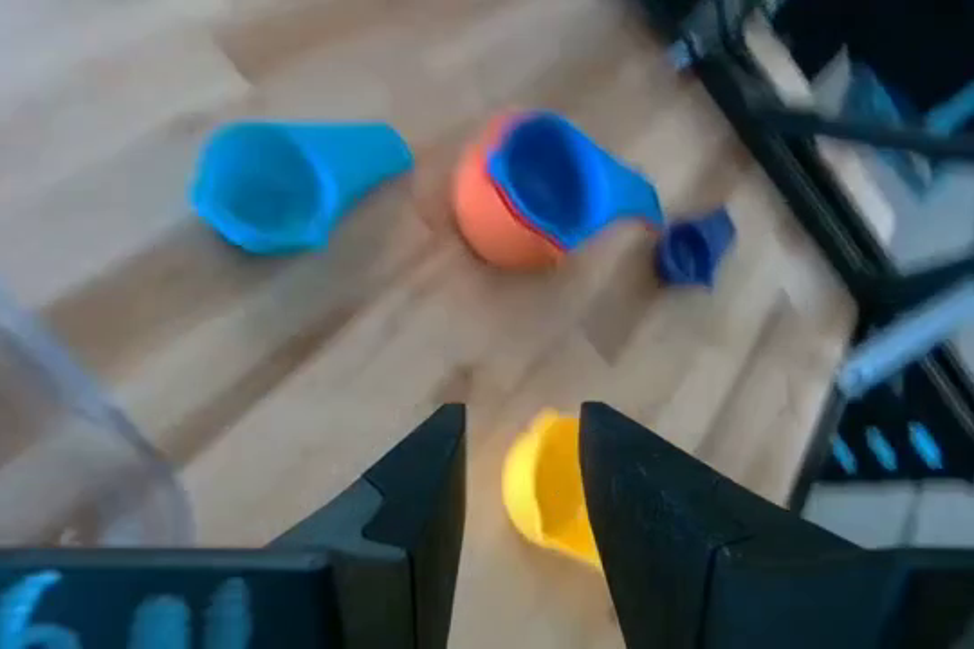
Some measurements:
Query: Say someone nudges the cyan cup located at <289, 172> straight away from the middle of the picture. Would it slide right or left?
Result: left
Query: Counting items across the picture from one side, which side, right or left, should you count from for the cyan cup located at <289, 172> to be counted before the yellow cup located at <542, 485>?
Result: left
